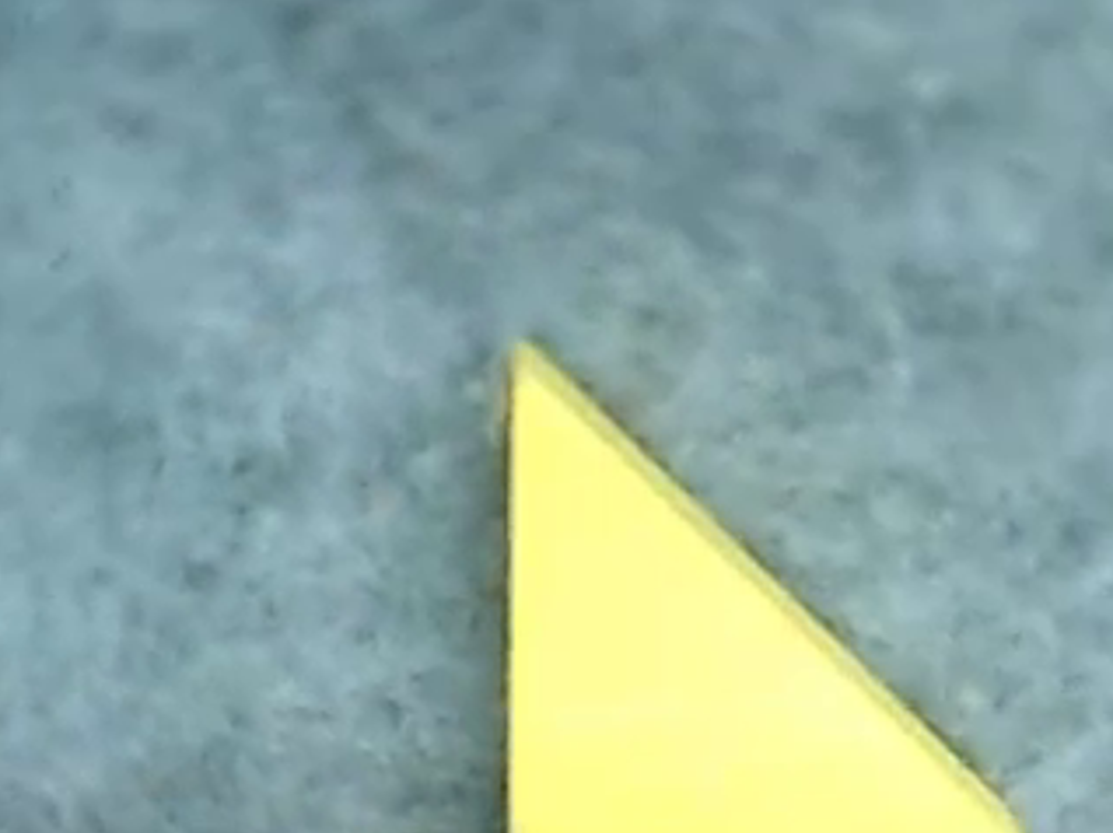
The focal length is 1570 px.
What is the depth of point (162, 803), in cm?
15.9
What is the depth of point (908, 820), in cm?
14.5
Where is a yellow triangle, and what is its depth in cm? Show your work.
Position in the image: (743, 824)
Edges: (509, 780), (974, 780)
Size in the image = 974 − 509 = 465 px
True size ≈ 4.3 cm
Distance = focal length × true size / size in the image = 1570 × 4.3 / 465 = 14.5 cm
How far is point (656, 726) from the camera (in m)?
0.141
